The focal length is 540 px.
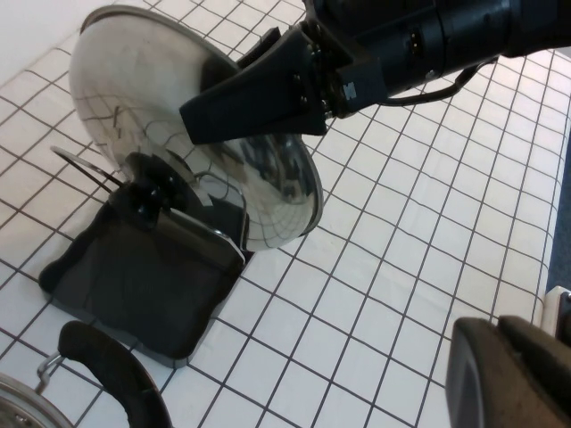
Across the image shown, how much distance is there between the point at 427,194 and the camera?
2.075 ft

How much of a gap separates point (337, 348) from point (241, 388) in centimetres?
9.6

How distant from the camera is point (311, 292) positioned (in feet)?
1.72

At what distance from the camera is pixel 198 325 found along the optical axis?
48.7 centimetres

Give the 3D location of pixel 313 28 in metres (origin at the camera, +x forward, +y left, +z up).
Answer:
(0.287, -0.016, 0.102)

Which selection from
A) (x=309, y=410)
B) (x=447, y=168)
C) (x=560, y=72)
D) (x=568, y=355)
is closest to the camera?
(x=568, y=355)

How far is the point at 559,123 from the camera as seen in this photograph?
76.6 centimetres

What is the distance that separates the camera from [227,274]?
525mm

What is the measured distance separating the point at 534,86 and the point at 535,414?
32.97 inches

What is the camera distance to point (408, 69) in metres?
0.29

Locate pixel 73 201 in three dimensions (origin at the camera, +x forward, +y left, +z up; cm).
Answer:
(54.5, 21.0, 2.0)

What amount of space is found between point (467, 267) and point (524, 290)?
0.06 m

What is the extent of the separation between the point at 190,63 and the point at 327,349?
0.29m

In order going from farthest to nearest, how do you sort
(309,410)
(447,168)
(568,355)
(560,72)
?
(560,72) → (447,168) → (309,410) → (568,355)

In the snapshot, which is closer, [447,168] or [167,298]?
[167,298]

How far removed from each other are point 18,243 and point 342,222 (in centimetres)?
32.1

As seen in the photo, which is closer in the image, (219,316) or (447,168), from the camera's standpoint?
(219,316)

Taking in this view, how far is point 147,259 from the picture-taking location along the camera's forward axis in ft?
1.70

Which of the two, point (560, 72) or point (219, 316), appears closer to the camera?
point (219, 316)

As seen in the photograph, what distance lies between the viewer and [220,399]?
1.484 ft

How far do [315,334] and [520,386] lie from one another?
424mm

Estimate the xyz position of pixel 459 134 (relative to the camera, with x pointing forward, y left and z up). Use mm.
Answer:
(708, -232, 114)

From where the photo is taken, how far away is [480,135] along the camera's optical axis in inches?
28.15
